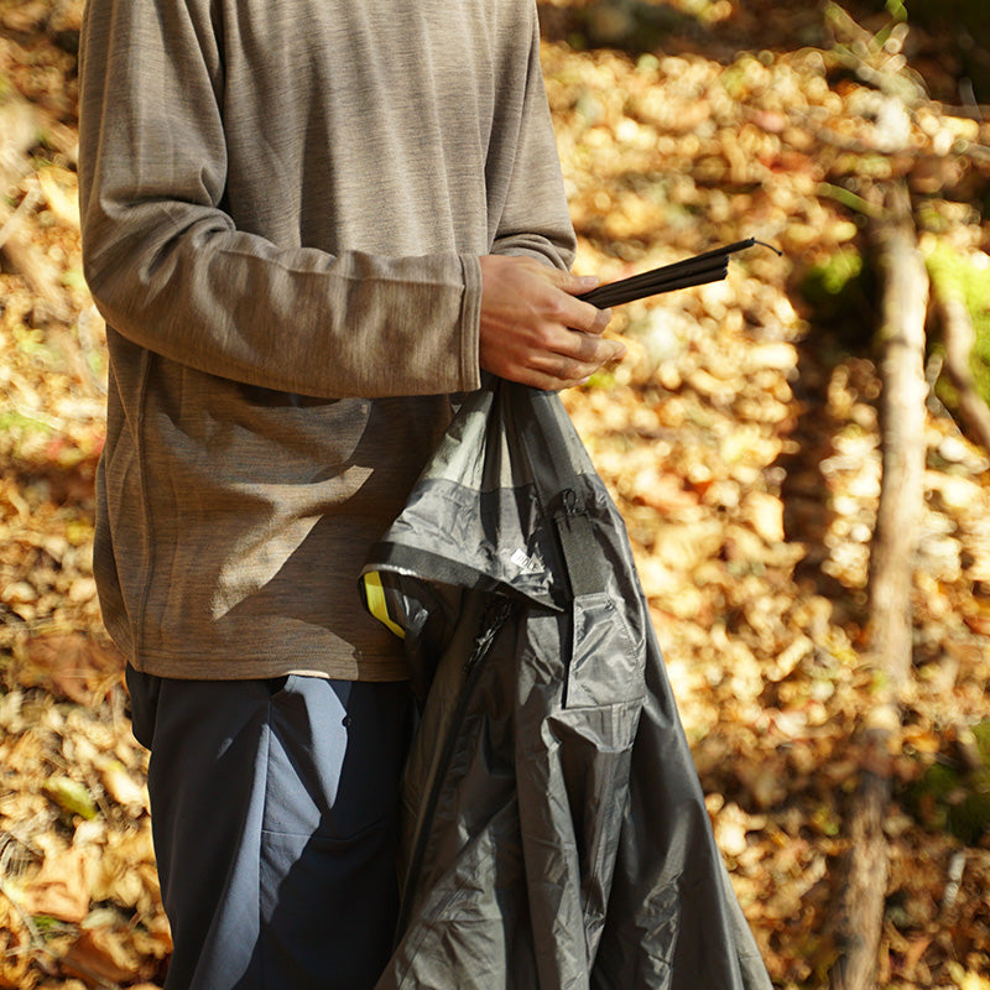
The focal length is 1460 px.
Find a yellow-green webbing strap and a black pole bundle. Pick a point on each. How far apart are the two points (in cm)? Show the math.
Yellow-green webbing strap: pixel (380, 603), depth ≈ 128.7 cm
Black pole bundle: pixel (670, 277), depth ≈ 125.2 cm
Difference in the image plane ≈ 37.8 cm
Depth difference = 128.7 − 125.2 = 3.5 cm
Straight-line distance = √(difference in the image plane² + depth difference²) = √(37.8² + 3.5²) = 38.0 cm
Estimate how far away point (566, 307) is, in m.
1.258
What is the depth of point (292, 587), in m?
1.317
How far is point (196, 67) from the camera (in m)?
1.269
